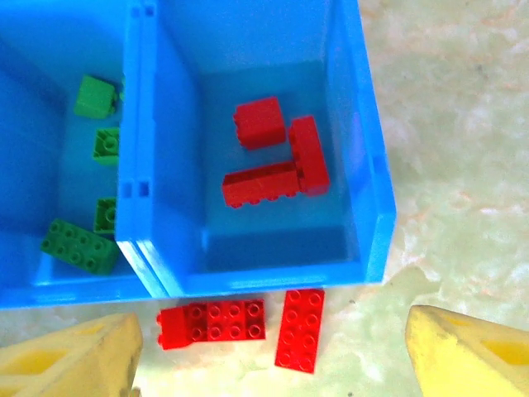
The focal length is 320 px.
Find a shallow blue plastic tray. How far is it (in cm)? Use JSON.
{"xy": [212, 55], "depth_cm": 31.4}
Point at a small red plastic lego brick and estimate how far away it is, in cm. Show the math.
Position in the image: (259, 121)
Endpoints: (236, 130), (283, 118)
Apparent span = √((283 - 236)² + (130 - 118)²) = 49 px
Real span ≈ 4.2 cm
Depth = focal length · real span / apparent span = 320 · 4.2 / 49 = 27.4 cm
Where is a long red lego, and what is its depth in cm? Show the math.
Position in the image: (228, 320)
Endpoints: (161, 328), (263, 317)
Apparent span = √((263 - 161)² + (328 - 317)²) = 103 px
Real span ≈ 8.1 cm
Depth = focal length · real span / apparent span = 320 · 8.1 / 103 = 25.2 cm
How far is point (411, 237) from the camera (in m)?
0.282
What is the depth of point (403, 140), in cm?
30.4
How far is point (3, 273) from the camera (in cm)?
25.6
